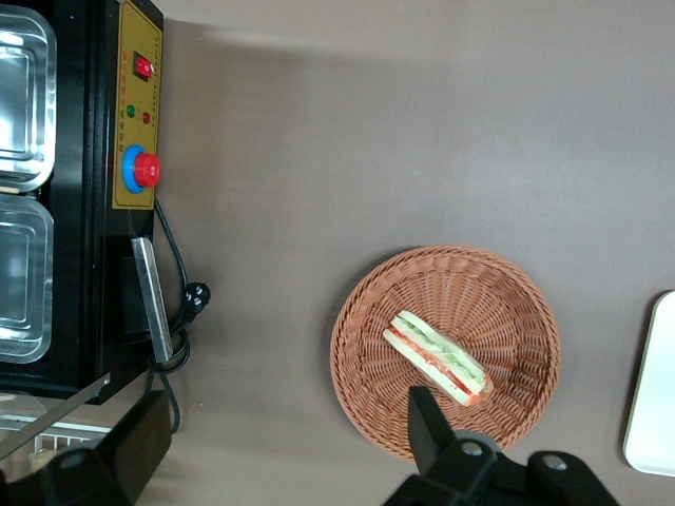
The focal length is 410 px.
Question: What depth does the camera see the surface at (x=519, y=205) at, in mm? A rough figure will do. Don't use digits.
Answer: five hundred forty-eight millimetres

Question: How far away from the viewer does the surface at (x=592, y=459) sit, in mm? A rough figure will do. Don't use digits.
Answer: five hundred eighty-six millimetres

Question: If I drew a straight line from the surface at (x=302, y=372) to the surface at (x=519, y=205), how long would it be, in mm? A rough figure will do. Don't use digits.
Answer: three hundred seventy-nine millimetres

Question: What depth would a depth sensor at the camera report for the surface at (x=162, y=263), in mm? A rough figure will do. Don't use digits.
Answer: five hundred sixty-eight millimetres

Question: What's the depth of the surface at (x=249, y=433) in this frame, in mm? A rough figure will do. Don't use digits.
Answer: five hundred ninety-six millimetres

